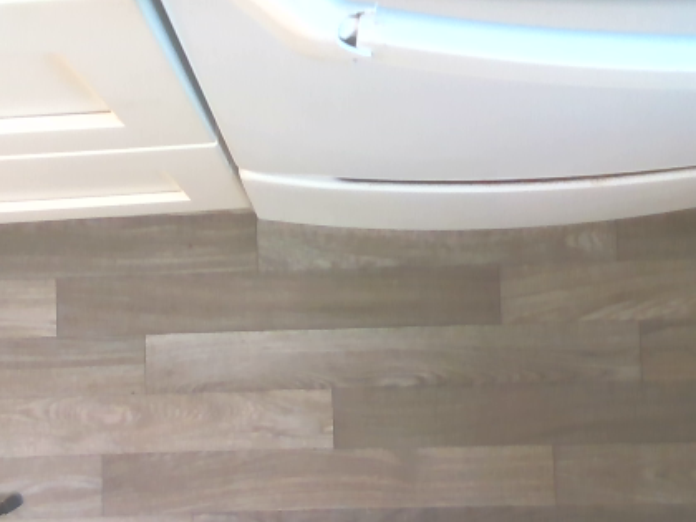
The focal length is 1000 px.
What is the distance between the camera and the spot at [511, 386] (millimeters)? 1117 mm.
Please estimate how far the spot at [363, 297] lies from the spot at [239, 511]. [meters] 0.271 m.
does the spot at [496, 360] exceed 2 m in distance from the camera No.
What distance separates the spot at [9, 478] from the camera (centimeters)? 109.0 cm.
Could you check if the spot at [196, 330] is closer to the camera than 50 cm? No.
